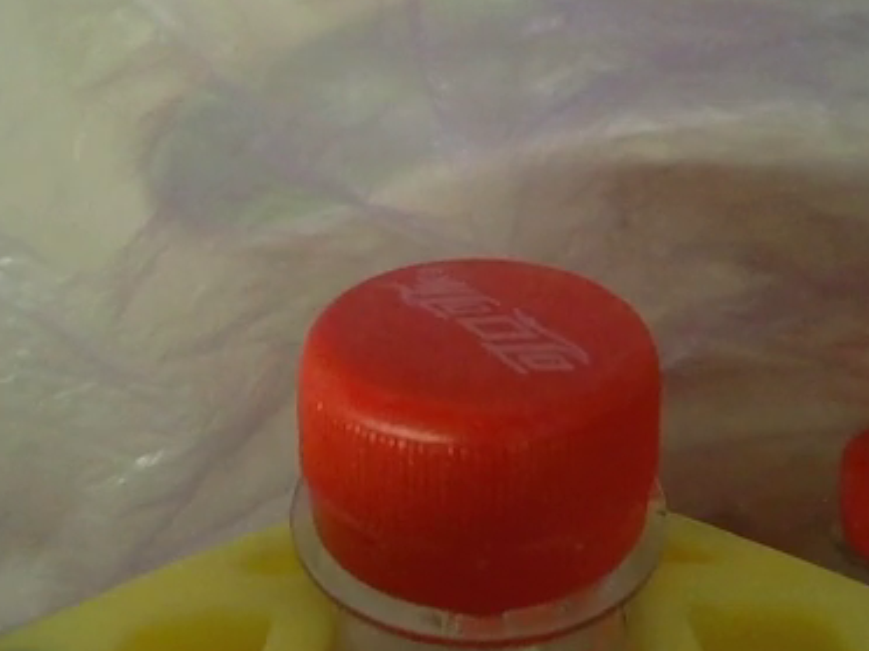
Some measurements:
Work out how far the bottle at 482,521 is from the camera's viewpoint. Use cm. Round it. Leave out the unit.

6

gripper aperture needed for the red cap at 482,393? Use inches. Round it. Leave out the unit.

1

